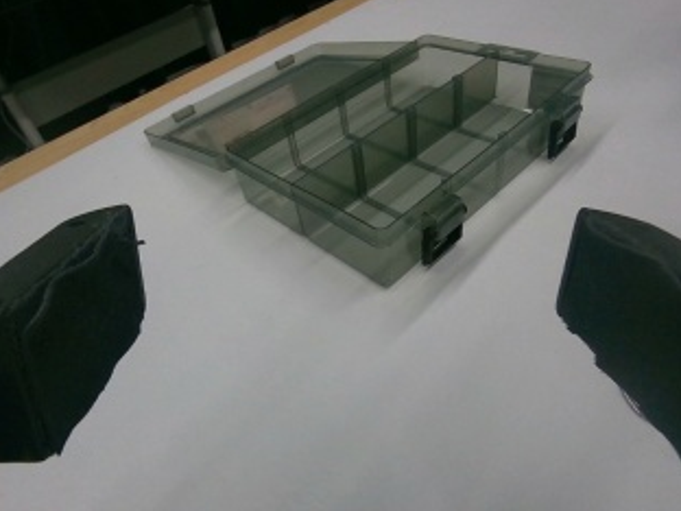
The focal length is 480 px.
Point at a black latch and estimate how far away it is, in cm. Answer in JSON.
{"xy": [441, 232], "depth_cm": 23.0}
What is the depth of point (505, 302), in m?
0.222
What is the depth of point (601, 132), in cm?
30.9
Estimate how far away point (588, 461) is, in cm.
16.5
